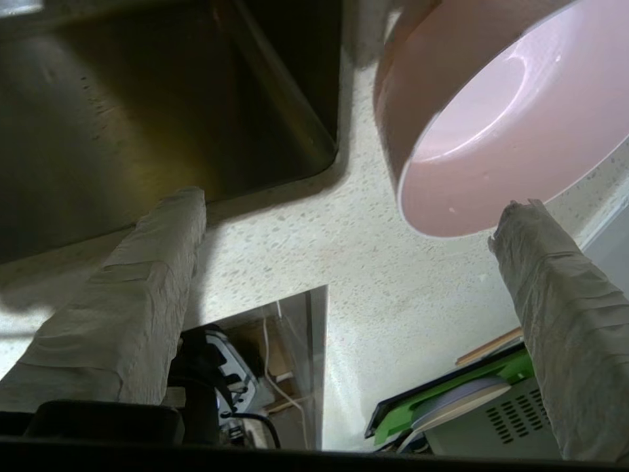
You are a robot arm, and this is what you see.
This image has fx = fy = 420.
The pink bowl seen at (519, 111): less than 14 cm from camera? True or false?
false
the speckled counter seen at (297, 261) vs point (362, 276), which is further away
point (362, 276)
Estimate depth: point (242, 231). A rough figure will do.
23 cm
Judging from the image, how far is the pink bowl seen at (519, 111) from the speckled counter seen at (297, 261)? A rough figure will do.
15 cm
